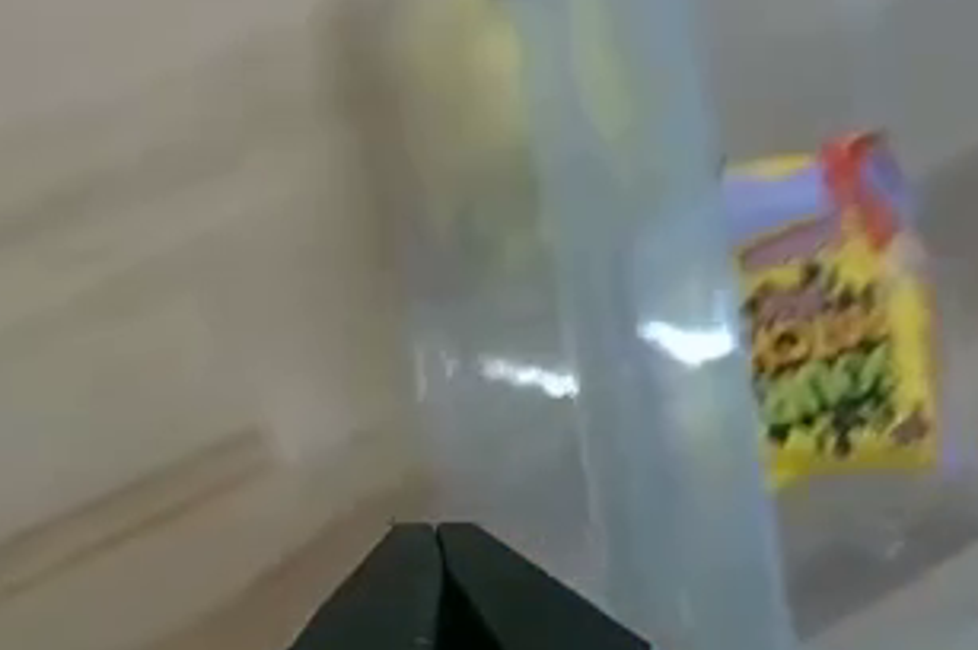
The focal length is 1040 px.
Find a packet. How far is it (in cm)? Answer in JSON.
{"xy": [836, 288], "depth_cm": 25.0}
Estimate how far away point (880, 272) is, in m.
0.252
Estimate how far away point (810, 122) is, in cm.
25.7
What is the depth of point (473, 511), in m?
0.240
